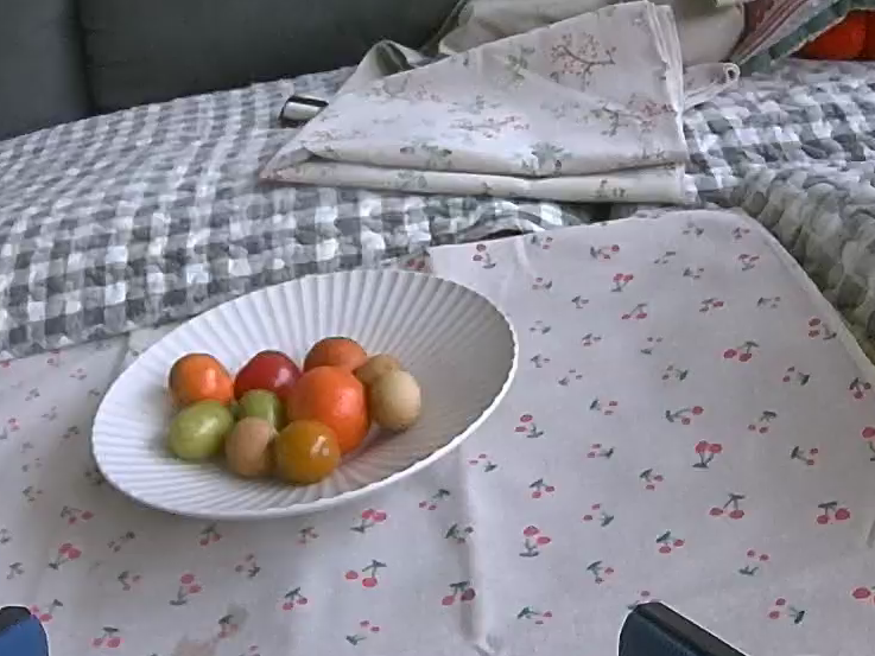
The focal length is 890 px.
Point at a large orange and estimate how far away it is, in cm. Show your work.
Location: (330, 396)
Endpoints: (294, 381), (368, 424)
Size in the image = √((368 − 294)² + (424 − 381)²) = 86 px
Actual size ≈ 4.0 cm
Depth = focal length × actual size ÷ size in the image = 890 × 4.0 ÷ 86 = 41.4 cm
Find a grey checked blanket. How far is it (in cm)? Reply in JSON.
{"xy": [132, 220], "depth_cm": 63.7}
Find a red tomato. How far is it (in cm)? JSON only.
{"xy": [271, 369], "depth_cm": 44.7}
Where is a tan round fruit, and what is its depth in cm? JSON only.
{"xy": [395, 390], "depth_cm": 41.0}
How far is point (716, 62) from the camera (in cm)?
62.8
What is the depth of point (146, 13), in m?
0.996
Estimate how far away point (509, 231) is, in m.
0.544
